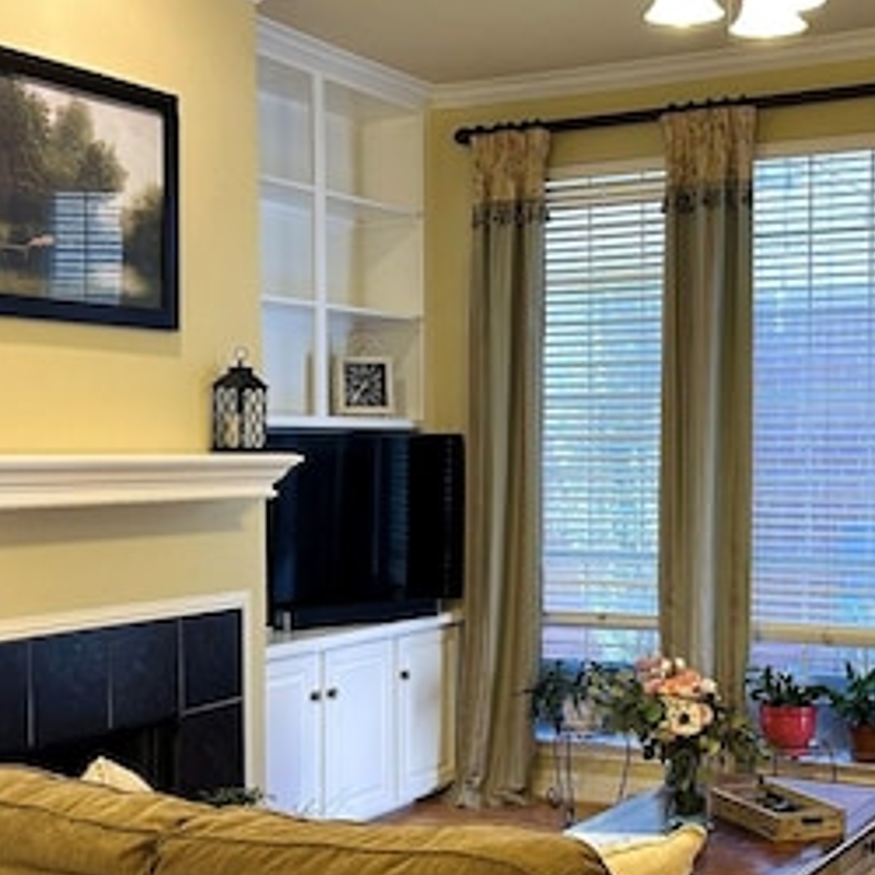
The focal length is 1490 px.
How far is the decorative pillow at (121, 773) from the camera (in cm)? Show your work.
Opposite edges: (83, 770), (154, 787)
True size ≈ 13.2 cm
Apparent size = sqrt((154 - 83)^2 + (787 - 770)^2) = 73 px
Distance from the camera = focal length * true size / apparent size = 1490 * 13.2 / 73 = 269.4 cm
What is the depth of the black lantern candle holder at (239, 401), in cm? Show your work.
Opposite edges: (240, 349), (239, 452)
True size ≈ 32.0 cm
Apparent size = sqrt((240 - 239)^2 + (452 - 349)^2) = 103 px
Distance from the camera = focal length * true size / apparent size = 1490 * 32.0 / 103 = 462.9 cm
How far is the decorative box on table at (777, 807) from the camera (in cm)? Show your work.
Opposite edges: (709, 790), (844, 835)
True size ≈ 36.5 cm
Apparent size = sqrt((844 - 709)^2 + (835 - 790)^2) = 142 px
Distance from the camera = focal length * true size / apparent size = 1490 * 36.5 / 142 = 383.0 cm
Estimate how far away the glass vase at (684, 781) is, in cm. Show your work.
Opposite edges: (678, 740), (682, 822)
True size ≈ 21.5 cm
Apparent size = sqrt((682 - 678)^2 + (822 - 740)^2) = 82 px
Distance from the camera = focal length * true size / apparent size = 1490 * 21.5 / 82 = 390.7 cm
